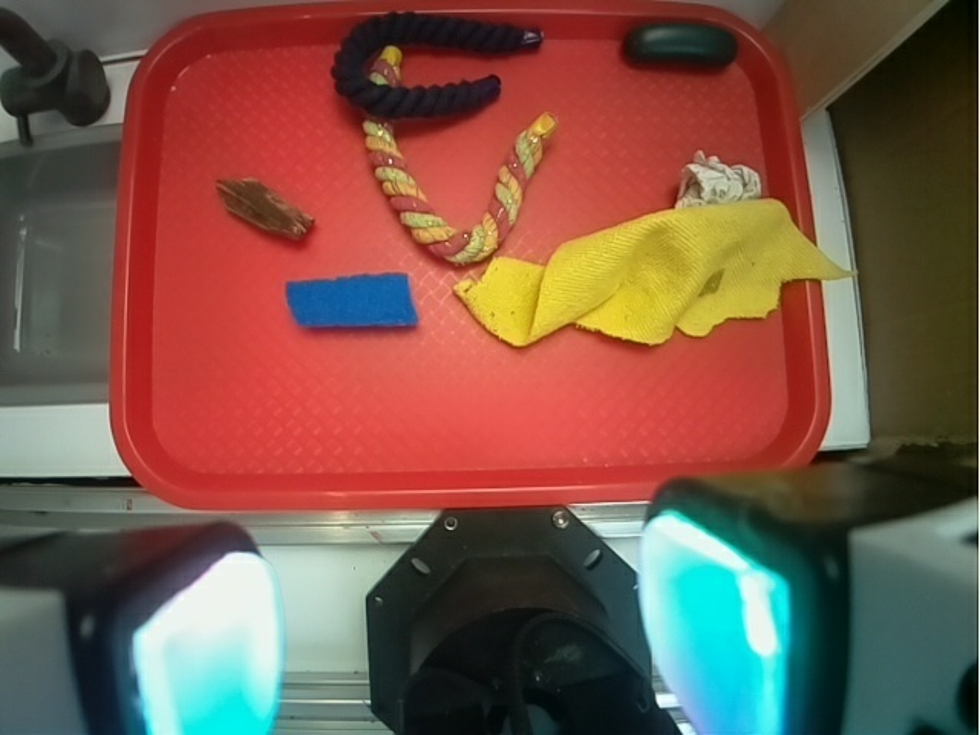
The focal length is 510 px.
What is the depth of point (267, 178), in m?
0.30
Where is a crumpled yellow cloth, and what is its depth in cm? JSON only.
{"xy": [653, 274], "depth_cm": 28.1}
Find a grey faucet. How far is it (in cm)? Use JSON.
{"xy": [48, 78], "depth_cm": 26.8}
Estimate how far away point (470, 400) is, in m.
0.29
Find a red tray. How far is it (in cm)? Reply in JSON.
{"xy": [458, 444], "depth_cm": 28.6}
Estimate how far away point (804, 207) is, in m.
0.29
